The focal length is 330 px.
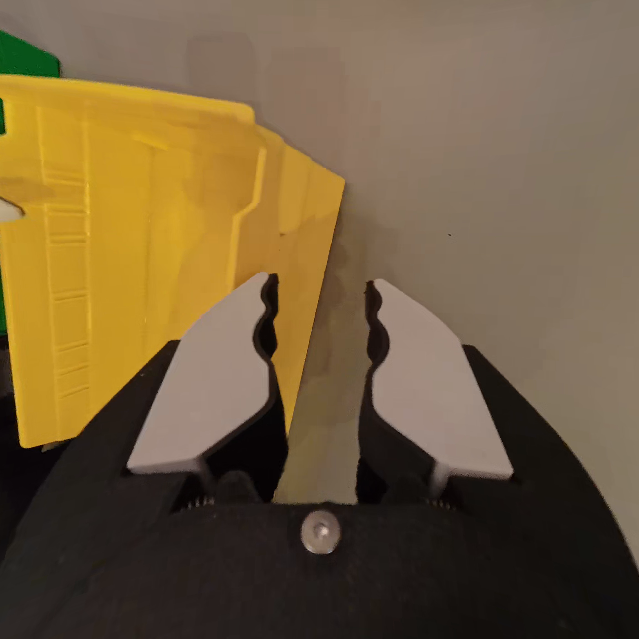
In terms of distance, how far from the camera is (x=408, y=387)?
7.9cm

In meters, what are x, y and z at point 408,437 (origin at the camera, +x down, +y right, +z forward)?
(0.024, 0.018, 0.068)

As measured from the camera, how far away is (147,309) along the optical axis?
12.42 inches

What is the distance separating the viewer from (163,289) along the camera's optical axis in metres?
0.300

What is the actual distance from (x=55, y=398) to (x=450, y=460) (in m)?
0.324

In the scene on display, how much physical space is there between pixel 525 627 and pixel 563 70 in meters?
0.194

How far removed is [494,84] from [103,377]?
358 millimetres

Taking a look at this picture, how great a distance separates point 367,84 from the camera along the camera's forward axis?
0.181m

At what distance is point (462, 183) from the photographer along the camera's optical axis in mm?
169

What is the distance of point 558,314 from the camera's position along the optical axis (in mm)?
161

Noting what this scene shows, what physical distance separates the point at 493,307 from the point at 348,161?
11.9 cm

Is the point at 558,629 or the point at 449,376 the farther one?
the point at 449,376

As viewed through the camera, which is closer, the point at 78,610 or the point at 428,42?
the point at 78,610

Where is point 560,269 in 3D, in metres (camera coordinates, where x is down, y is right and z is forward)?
(-0.024, 0.115, 0.156)

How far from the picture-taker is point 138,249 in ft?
0.949

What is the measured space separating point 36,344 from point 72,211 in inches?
4.23

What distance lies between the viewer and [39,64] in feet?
0.999

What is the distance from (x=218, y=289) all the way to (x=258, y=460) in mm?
212

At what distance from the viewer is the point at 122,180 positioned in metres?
0.256

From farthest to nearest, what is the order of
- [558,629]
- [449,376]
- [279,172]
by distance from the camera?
[279,172]
[449,376]
[558,629]

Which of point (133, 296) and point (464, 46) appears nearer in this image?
point (464, 46)

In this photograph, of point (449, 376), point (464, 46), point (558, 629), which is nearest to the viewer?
point (558, 629)

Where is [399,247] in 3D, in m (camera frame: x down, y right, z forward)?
(-0.043, 0.047, 0.192)
